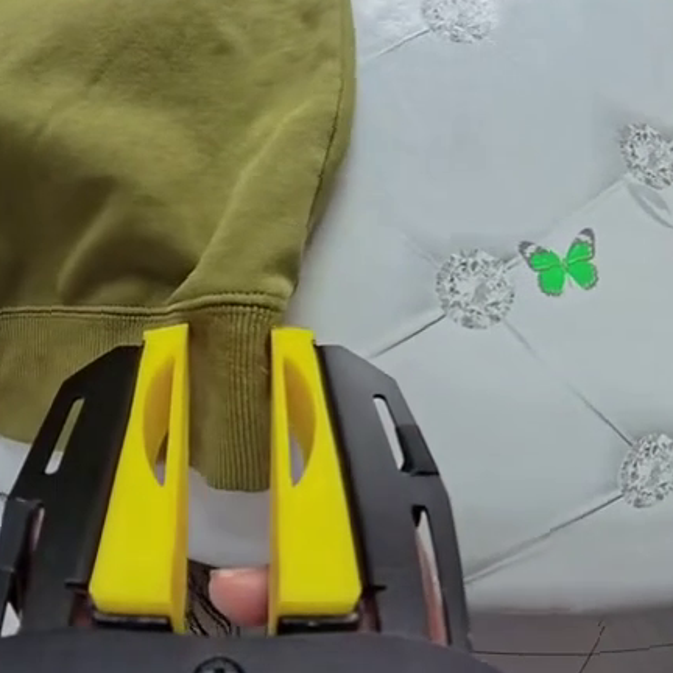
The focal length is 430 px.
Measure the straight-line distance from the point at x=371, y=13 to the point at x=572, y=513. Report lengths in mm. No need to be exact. 261 mm
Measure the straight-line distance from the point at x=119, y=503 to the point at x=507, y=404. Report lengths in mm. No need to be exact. 167 mm
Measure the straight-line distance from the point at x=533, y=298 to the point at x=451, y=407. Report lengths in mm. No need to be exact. 60 mm
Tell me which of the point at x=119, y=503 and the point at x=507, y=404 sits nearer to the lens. The point at x=119, y=503
